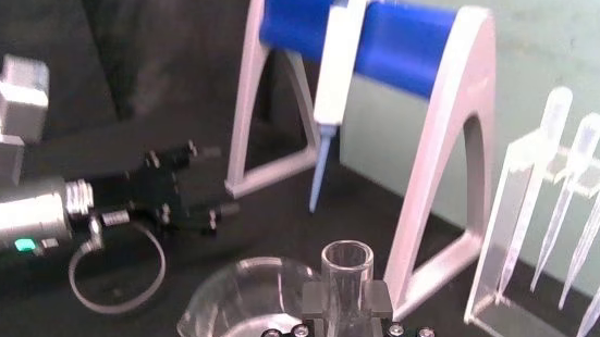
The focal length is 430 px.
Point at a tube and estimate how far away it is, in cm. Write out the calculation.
Location: (342, 310)
Endpoints: (325, 310), (369, 310)
Span in pixels = 369 - 325 = 44 px
Real span: about 1.5 cm
Depth = focal length * real span / span in pixels = 430 * 1.5 / 44 = 14.7 cm
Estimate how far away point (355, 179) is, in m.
0.620
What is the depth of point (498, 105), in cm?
73.8
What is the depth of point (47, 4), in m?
0.643
